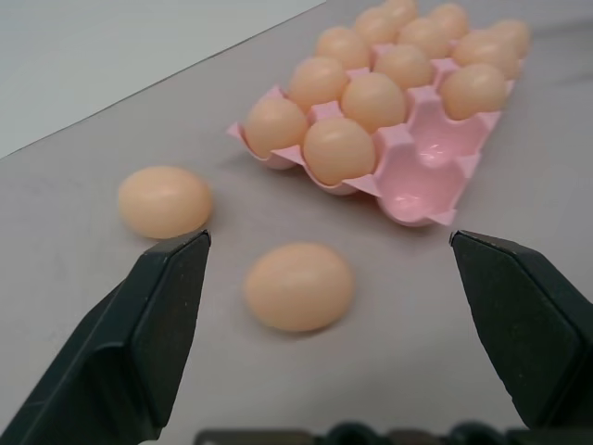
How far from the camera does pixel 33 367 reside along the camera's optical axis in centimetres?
15.4

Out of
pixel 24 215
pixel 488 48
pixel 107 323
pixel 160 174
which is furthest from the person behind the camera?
pixel 488 48

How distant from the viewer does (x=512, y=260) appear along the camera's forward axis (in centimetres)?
7.6

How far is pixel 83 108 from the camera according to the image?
0.909 ft

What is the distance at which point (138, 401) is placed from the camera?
0.064m

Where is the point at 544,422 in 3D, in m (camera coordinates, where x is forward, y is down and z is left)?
(0.067, 0.037, -0.046)

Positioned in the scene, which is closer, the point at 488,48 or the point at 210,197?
the point at 210,197

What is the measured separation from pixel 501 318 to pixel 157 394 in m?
0.072

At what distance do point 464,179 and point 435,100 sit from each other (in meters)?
0.062

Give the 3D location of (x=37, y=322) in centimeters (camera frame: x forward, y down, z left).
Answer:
(16.7, 4.5, 11.9)

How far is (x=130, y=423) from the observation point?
0.209 feet

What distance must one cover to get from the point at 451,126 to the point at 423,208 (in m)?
0.063

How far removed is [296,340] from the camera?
161 mm

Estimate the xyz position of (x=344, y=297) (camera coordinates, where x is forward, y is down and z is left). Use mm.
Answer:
(153, 30, -20)

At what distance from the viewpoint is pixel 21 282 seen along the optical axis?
0.593 feet

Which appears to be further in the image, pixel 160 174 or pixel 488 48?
pixel 488 48

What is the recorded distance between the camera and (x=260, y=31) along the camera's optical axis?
0.368 metres

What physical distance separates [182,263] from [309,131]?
13.0 cm

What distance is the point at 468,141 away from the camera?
0.217m

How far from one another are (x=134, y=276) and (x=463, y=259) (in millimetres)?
80

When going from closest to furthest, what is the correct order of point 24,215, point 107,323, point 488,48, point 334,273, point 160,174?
point 107,323 → point 334,273 → point 160,174 → point 24,215 → point 488,48
